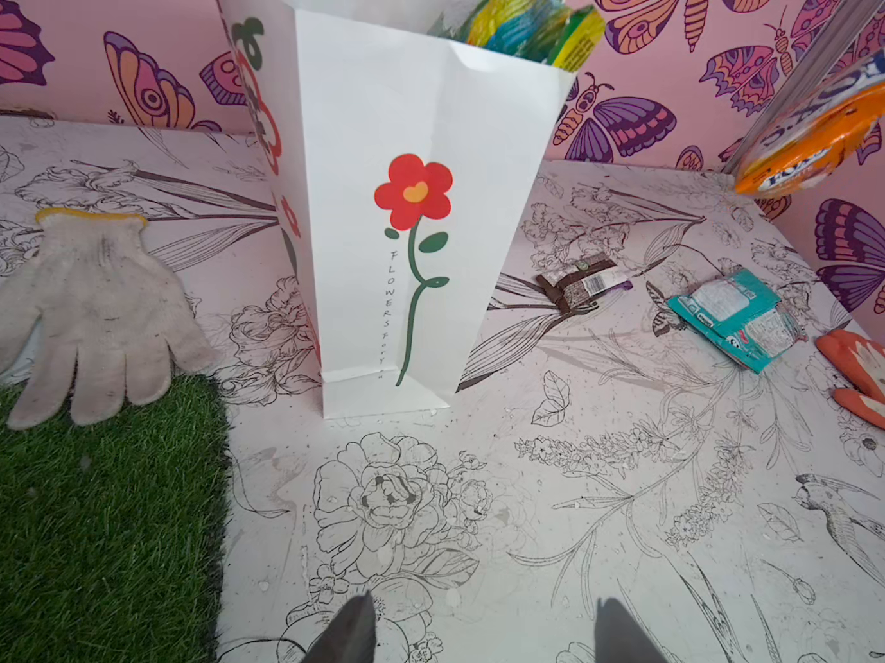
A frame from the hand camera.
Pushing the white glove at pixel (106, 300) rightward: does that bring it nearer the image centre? Yes
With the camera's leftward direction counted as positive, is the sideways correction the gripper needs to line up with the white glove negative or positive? Positive
